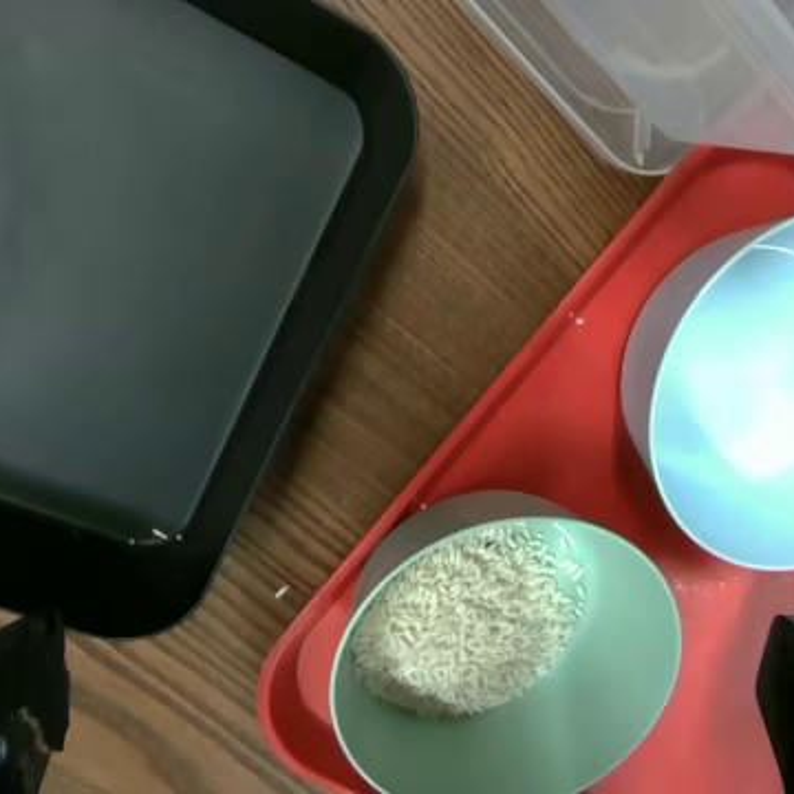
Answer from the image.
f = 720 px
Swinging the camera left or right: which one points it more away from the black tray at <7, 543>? right
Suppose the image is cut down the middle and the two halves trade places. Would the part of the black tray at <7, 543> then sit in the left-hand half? no
